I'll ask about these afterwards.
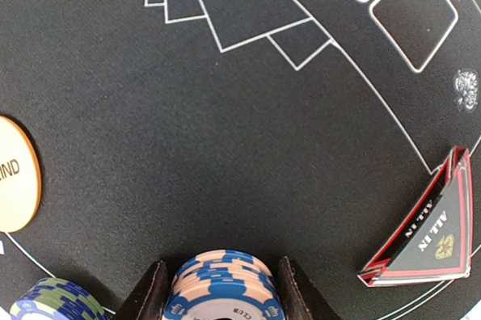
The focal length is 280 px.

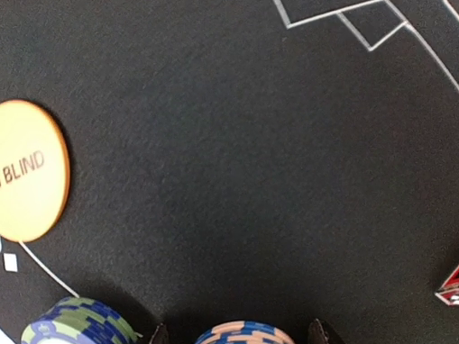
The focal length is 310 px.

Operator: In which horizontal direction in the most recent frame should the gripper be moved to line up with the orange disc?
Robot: left
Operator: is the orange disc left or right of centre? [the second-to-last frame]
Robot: left
